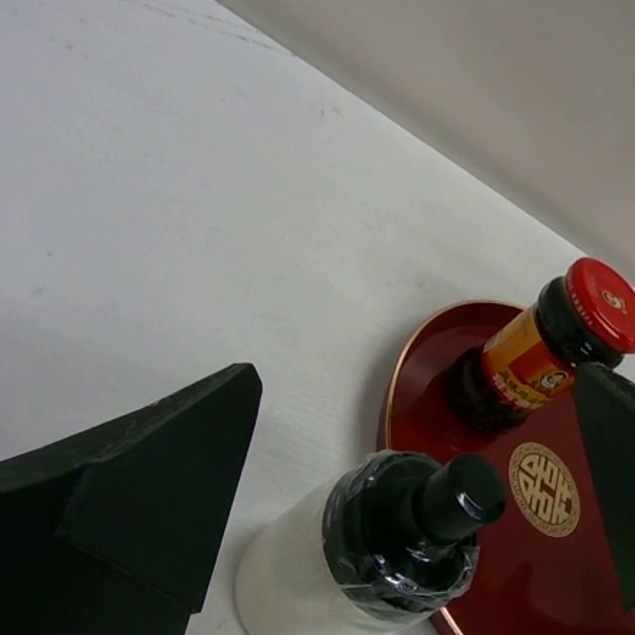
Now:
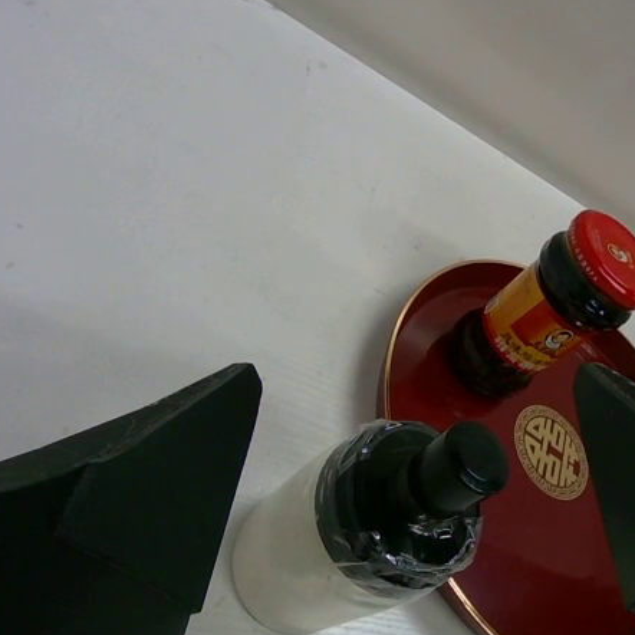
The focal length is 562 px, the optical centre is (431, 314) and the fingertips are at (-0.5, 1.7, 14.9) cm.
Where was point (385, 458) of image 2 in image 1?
[390, 487]
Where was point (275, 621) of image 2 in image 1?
out of view
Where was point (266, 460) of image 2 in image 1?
[270, 487]
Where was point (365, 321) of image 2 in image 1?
[368, 355]
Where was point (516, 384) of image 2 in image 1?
[512, 421]
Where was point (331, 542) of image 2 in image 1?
[336, 564]
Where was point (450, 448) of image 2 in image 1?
[452, 478]
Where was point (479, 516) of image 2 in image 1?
[475, 545]
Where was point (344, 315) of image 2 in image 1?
[348, 348]
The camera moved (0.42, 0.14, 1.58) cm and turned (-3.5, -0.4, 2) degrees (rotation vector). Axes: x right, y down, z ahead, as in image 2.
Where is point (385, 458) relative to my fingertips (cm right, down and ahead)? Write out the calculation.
Same point in image 1: (390, 487)
Lens distortion: small
With the camera's turn undone = (390, 487) rotated by (3.5, 0.4, -2) degrees = (400, 451)
Shift in x = 400 − 385 = 15 px
Pixels from centre = 400 − 431 = -31 px
Depth = (focal length × move right − pixels from centre × move ahead) ÷ shift = (562 × 0.42 − (-31) × 1.58) ÷ 15 = (236.04 − (-48.98)) ÷ 15 = 285.02 ÷ 15 = 19.0 cm
Right of the camera = (x − centre x) × depth ÷ focal length = (385 − 431) × 19.0 ÷ 562 = -1.6 cm
Down from the camera = (y − centre y) × depth ÷ focal length = (458 − 314) × 19.0 ÷ 562 = 4.9 cm
Offset = (right, down, depth) − fingertips = (-1.6, 4.9, 19.0) − (-0.5, 1.7, 14.9) = (-1.1, 3.2, 4.1) cm
Between the fingers? no
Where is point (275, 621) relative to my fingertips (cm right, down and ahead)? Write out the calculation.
Same point in image 1: out of view, so can't triangulate
Depth ≈ 23.4 cm
Right of the camera ≈ -6.6 cm
Down from the camera ≈ 13.0 cm
Offset = (right, down, depth) − fingertips = (-6.6, 13.0, 23.4) − (-0.5, 1.7, 14.9) = (-6.1, 11.3, 8.5) cm
Between the fingers? no
